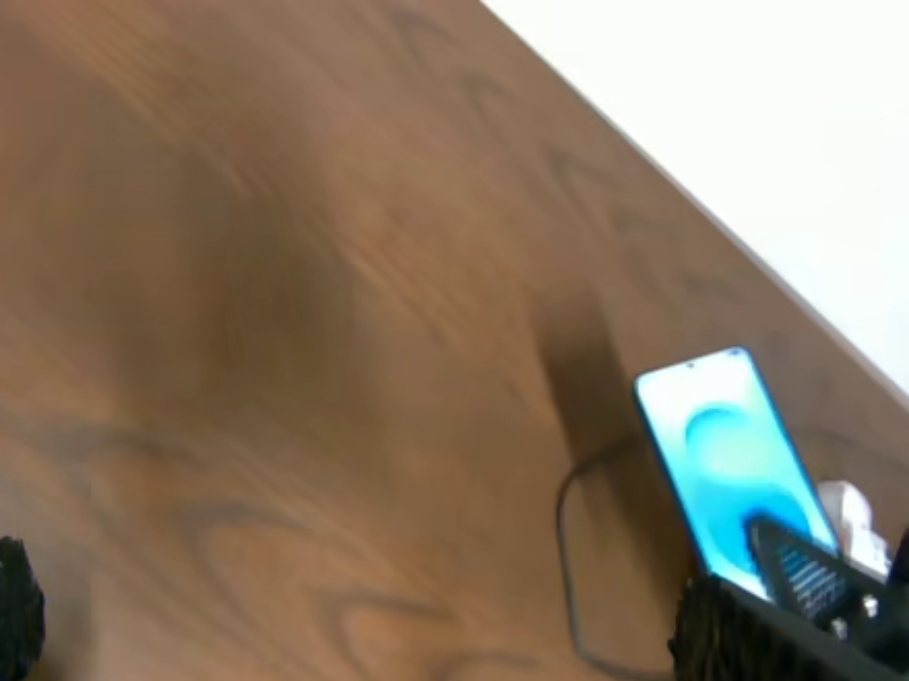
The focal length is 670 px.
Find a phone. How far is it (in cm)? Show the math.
Location: (730, 461)
Endpoints: (678, 498), (792, 444)
Size in the image = sqrt((792 - 678)^2 + (498 - 444)^2) = 126 px
Real size ≈ 7.5 cm
Depth = focal length * real size / size in the image = 670 * 7.5 / 126 = 39.9 cm
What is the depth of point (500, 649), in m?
0.499
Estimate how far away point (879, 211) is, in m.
0.659
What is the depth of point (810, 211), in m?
0.692
